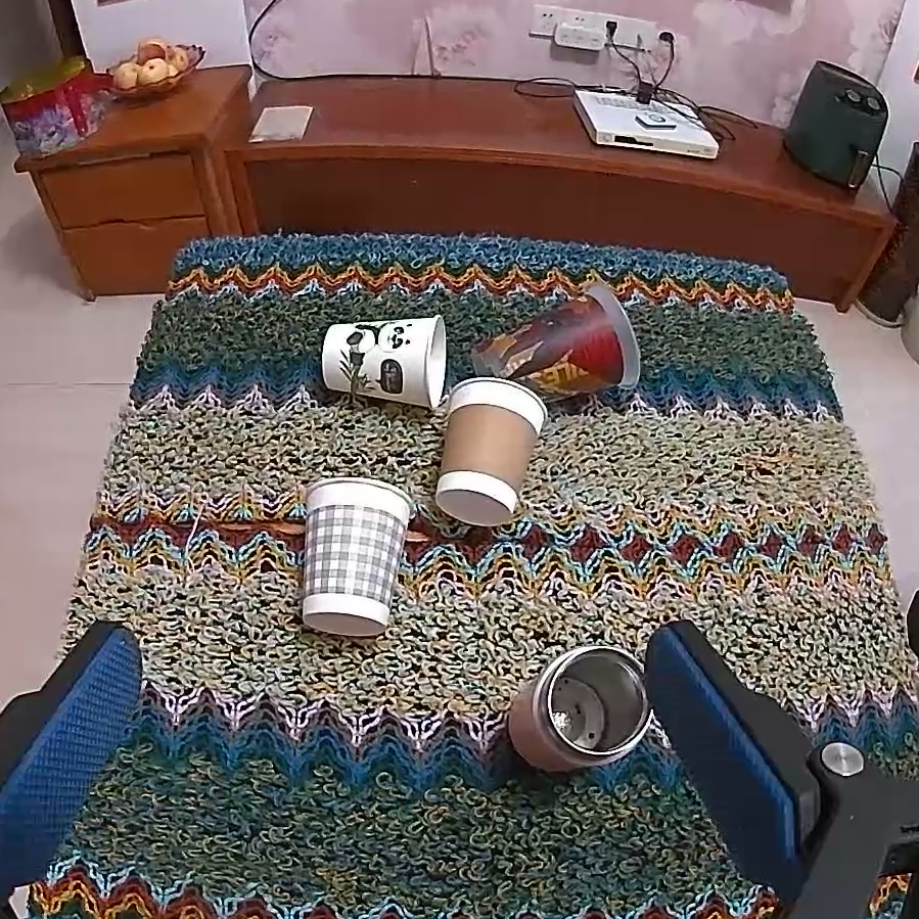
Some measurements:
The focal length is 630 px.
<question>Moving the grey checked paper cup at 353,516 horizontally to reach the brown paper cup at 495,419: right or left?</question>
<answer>right</answer>
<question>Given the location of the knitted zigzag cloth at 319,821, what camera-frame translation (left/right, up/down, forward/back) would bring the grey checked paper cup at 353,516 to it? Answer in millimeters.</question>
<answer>21 to the left, 185 down, 45 back</answer>
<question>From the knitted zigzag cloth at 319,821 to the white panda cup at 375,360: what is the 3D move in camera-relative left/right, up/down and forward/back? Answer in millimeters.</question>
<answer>33 to the right, 291 up, 124 forward</answer>
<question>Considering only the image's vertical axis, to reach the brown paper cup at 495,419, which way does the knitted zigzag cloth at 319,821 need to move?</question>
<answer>up</answer>
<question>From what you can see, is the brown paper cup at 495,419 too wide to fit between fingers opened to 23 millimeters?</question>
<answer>Yes</answer>
